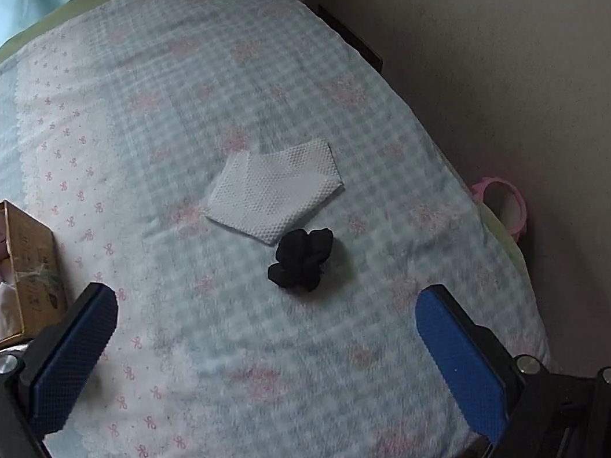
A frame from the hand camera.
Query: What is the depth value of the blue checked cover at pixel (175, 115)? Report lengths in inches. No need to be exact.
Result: ~18 inches
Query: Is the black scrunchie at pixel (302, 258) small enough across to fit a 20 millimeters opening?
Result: No
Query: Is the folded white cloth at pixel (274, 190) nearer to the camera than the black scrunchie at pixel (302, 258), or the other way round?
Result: The black scrunchie
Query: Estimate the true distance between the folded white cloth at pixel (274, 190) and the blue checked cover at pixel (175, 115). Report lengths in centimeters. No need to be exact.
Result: ~18 centimeters
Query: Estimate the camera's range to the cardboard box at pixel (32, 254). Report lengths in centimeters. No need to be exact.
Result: ~35 centimeters
